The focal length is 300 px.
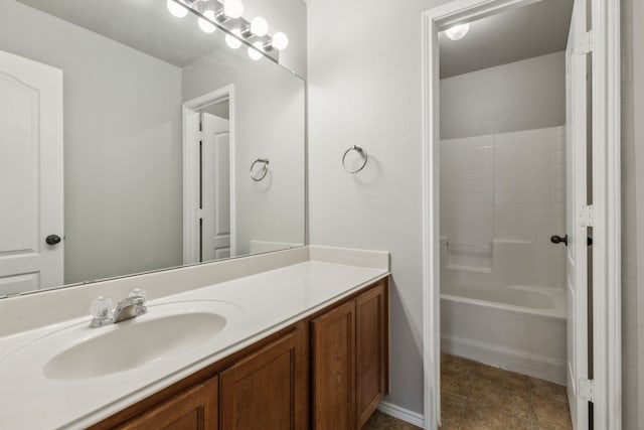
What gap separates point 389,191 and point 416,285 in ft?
1.66

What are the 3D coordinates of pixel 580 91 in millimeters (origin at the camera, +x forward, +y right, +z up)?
(1289, 1093, 524)

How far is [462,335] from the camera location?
7.49ft

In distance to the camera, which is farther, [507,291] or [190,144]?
[507,291]

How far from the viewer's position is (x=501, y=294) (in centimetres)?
273

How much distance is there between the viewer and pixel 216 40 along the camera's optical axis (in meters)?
1.43

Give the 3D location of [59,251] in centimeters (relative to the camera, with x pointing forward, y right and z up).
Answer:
(97, -83, -12)

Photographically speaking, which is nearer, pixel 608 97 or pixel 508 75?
pixel 608 97

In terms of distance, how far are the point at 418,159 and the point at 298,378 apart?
113 cm

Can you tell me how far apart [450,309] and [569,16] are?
219 cm

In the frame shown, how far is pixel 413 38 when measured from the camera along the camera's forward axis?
155 centimetres

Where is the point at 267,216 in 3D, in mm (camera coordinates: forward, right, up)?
(1751, -315, -6)

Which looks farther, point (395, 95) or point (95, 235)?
point (395, 95)

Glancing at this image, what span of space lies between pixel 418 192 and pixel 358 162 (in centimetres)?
38

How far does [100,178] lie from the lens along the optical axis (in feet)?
3.46

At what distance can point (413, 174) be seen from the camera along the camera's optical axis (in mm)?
1559

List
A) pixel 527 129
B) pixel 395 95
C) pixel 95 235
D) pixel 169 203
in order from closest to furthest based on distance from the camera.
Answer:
pixel 95 235, pixel 169 203, pixel 395 95, pixel 527 129

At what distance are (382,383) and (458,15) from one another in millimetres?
1844

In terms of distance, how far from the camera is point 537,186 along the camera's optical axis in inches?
102

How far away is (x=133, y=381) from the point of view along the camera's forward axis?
60 cm

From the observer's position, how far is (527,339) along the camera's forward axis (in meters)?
2.03

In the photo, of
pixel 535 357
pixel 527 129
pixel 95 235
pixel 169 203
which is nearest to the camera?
pixel 95 235

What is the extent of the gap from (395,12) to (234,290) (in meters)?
1.60
